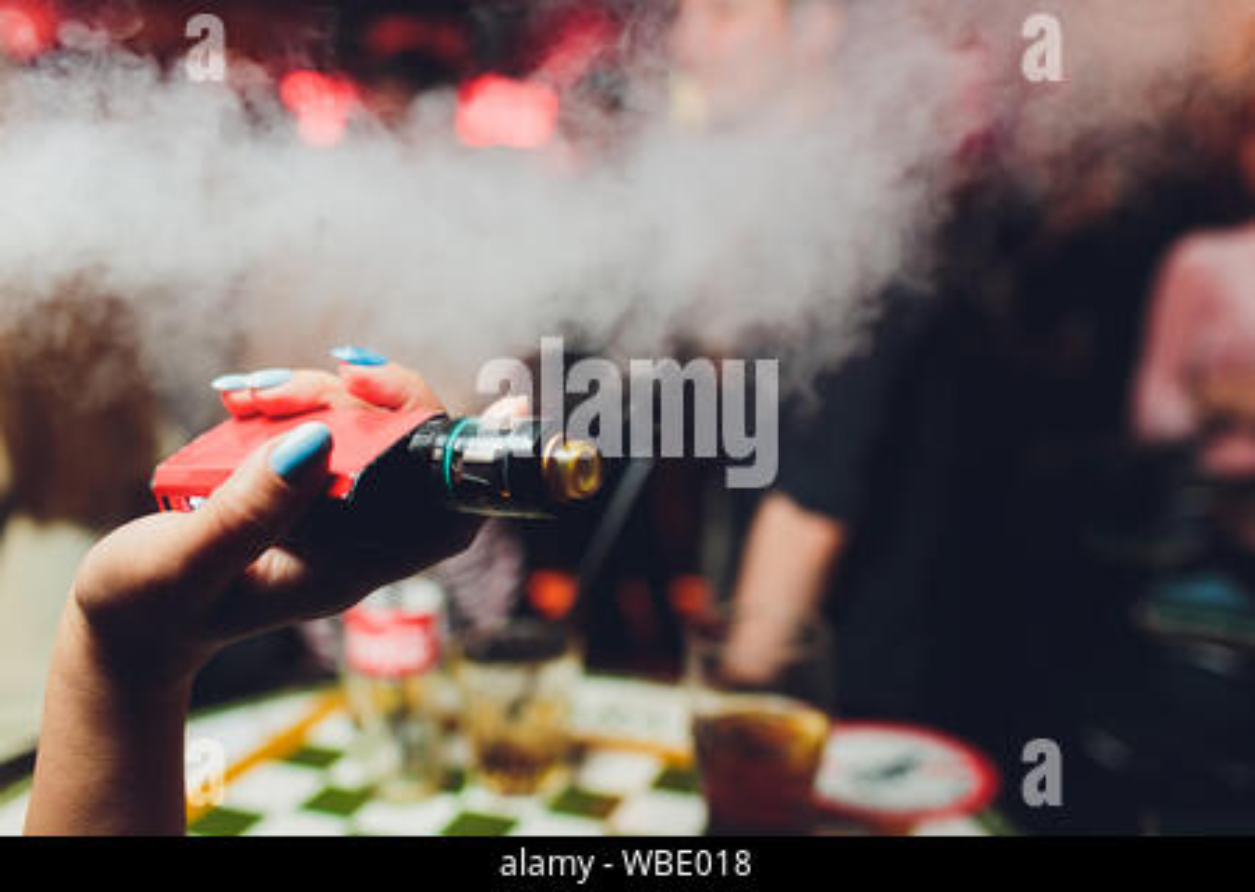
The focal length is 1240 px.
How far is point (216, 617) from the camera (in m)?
0.512
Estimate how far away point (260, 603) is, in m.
0.524
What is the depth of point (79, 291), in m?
0.698
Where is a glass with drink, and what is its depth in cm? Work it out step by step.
Location: (759, 728)
Endpoints: (726, 617), (762, 832)
Size in the image = √((762 − 726)² + (832 − 617)²) = 218 px
Real size ≈ 12.0 cm
Distance = focal length × real size ÷ size in the image = 1240 × 12.0 ÷ 218 = 68.3 cm
